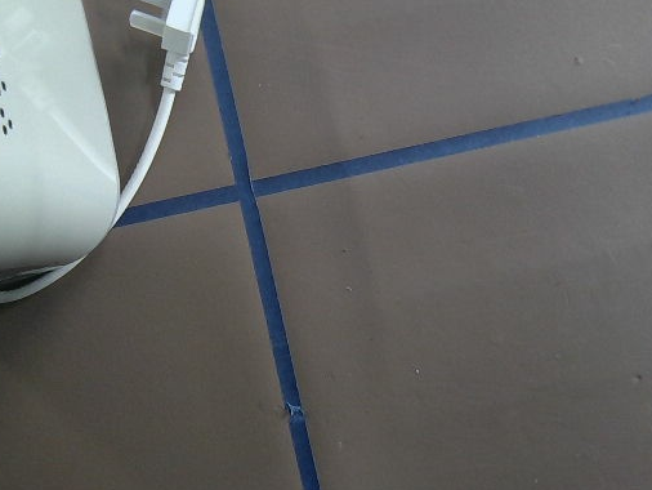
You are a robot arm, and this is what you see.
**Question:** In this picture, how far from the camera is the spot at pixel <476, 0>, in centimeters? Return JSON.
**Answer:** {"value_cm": 36.0}

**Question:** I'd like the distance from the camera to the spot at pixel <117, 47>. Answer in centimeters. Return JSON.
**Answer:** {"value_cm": 35.2}

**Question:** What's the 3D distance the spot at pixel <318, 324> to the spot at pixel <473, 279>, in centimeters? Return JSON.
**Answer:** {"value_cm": 9.6}

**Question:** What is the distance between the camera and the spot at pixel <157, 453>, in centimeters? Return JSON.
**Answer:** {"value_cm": 35.2}

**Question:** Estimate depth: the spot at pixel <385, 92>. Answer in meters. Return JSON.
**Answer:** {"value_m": 0.358}

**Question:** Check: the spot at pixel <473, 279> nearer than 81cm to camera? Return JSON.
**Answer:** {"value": true}

